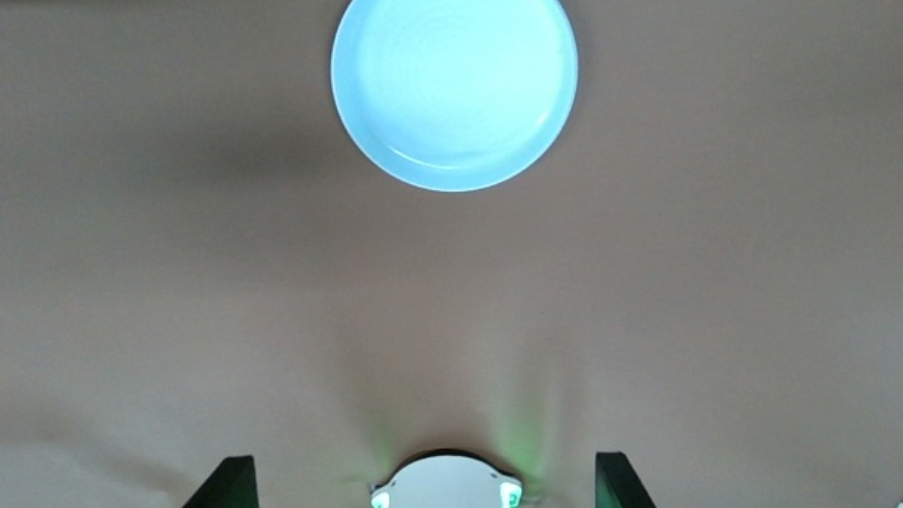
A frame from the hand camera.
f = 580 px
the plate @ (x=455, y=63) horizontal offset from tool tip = 0.007 metres to the right
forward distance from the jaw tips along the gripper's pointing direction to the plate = 0.299 metres
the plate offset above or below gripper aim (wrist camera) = 0.174 metres up
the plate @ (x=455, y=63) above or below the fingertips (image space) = above
